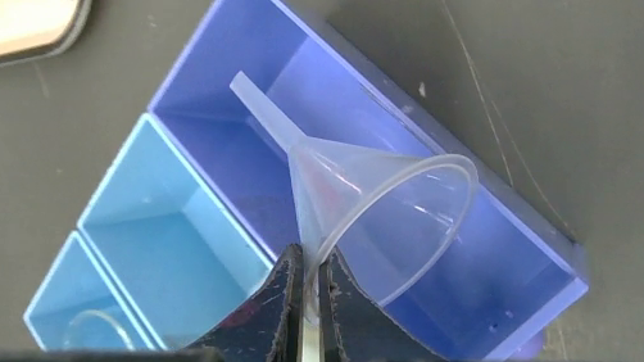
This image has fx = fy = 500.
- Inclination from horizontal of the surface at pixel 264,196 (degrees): 90
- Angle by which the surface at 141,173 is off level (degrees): 89
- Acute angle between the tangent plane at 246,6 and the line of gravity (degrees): 2
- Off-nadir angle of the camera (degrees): 28
